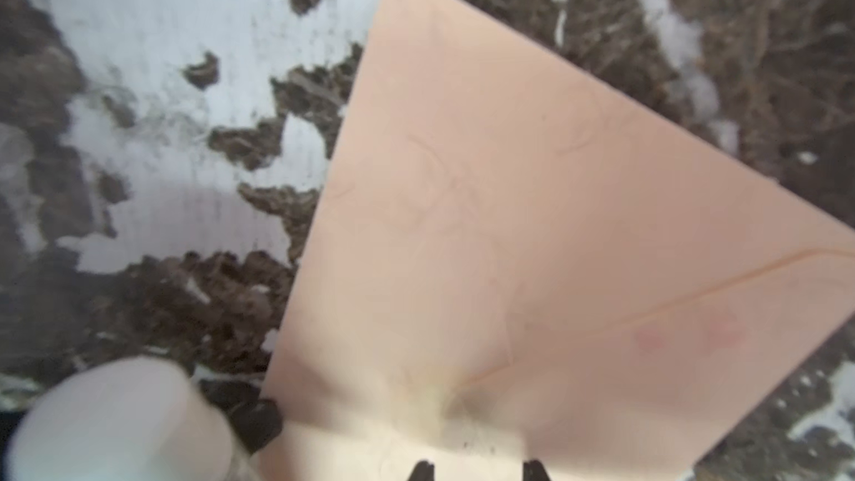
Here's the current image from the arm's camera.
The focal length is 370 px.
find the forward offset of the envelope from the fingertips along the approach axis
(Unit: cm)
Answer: 0.9 cm
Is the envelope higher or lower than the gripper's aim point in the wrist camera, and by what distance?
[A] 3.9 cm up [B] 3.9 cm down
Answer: [A] 3.9 cm up
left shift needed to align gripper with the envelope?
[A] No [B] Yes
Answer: [A] No
